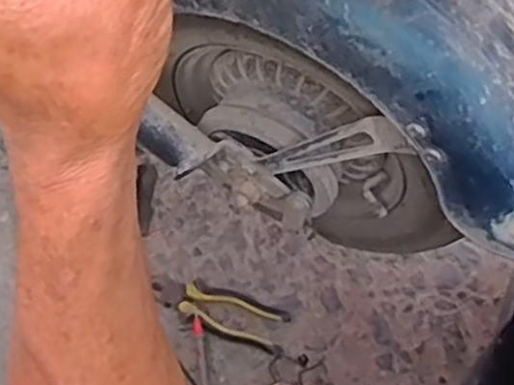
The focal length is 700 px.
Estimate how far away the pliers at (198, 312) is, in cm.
87.8
